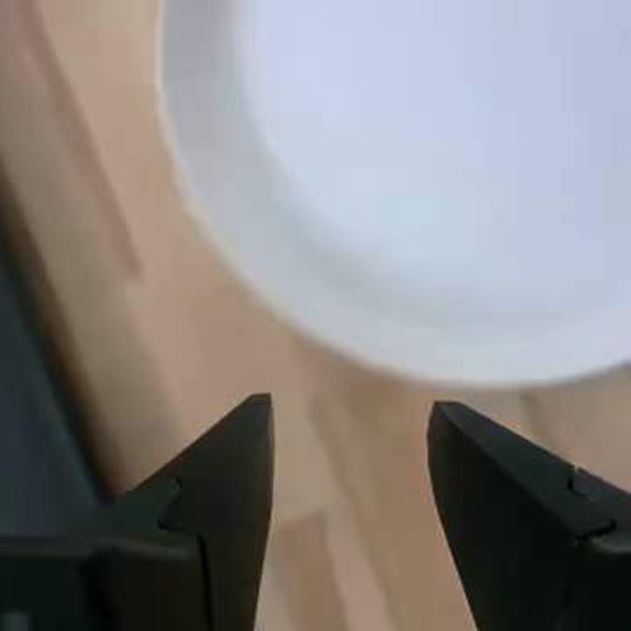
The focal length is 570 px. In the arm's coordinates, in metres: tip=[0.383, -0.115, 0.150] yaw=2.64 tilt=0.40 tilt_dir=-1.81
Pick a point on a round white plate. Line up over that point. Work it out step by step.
Round white plate: at (502, 177)
Where the gripper would land: (360, 374)
Error right in the picture: about 0.067 m
Error up in the picture: about 0.092 m
Picture right, in the arm's axes = (cos(yaw), sin(yaw)) = (cos(2.64), sin(2.64)) = (-0.877, 0.481)
Picture up, in the arm's axes = (-sin(yaw), cos(yaw)) = (-0.481, -0.877)
Move = error right * picture right + error up * picture up = 0.067 * (-0.877, 0.481) + 0.092 * (-0.481, -0.877) = (-0.103, -0.048) m
Goal = tip + move = (0.383, -0.115) + (-0.103, -0.048) = (0.280, -0.163) m
Distance to move = sqrt((-0.103)^2 + (-0.048)^2) = 0.114 m
Already lined up (within 0.02 m)? 0.114 >= 0.02, so no
